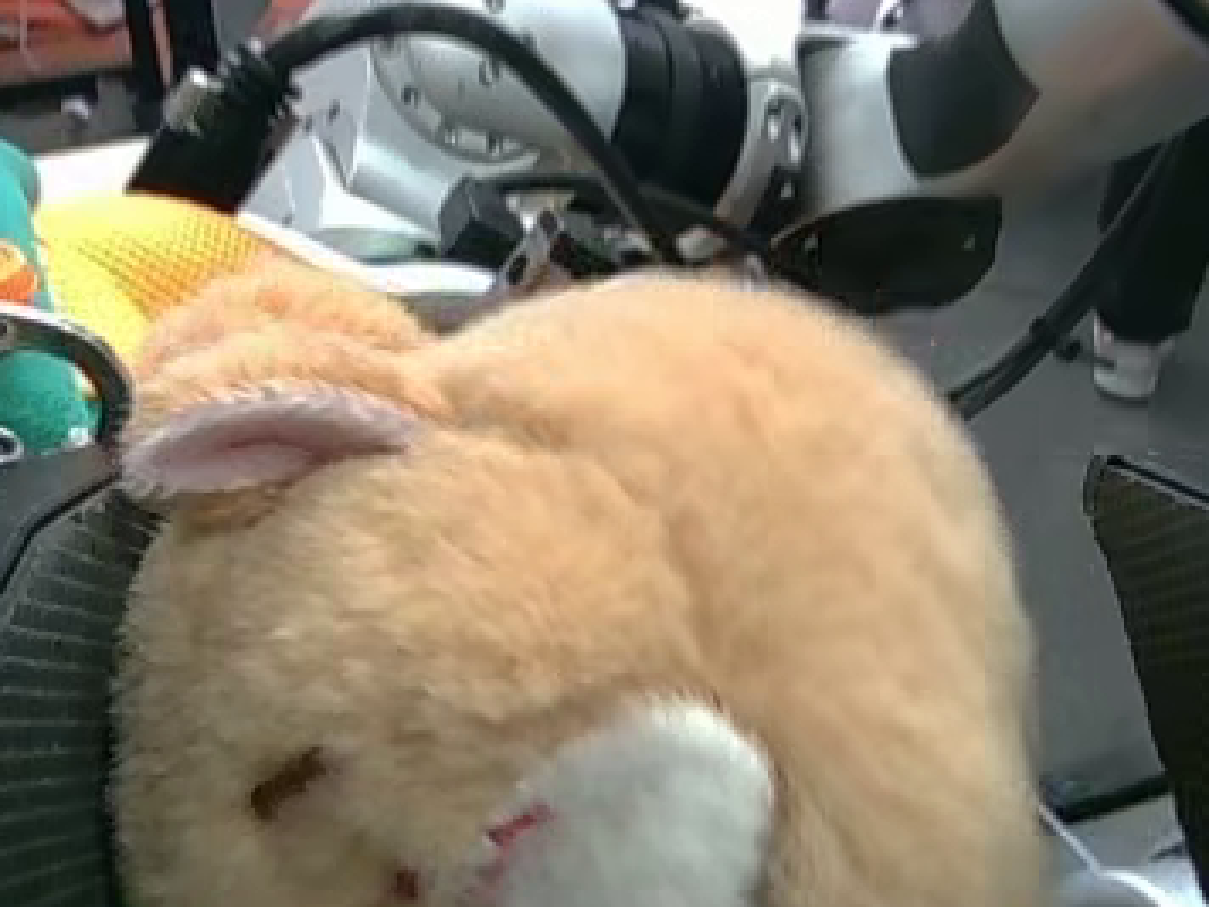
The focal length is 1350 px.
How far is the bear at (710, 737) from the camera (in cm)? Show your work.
Actual size ≈ 5.9 cm
Edge pixels: (120, 737), (1030, 737)
Apparent size = 1030 - 120 = 910 px
Distance from the camera = focal length × actual size / apparent size = 1350 × 5.9 / 910 = 8.8 cm
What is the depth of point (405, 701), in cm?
8.0
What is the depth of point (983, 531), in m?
0.096
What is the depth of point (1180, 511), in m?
0.092
